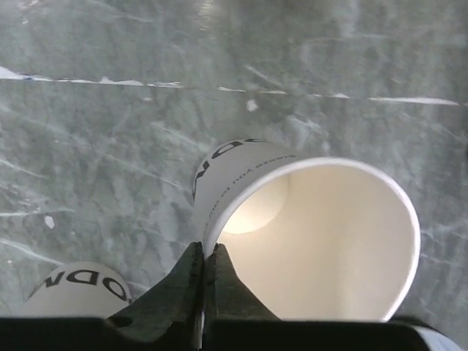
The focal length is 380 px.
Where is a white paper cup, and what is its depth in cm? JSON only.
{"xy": [79, 288], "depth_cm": 21.0}
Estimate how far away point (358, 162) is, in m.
0.129
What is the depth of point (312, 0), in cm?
21.2
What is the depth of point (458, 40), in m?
0.233
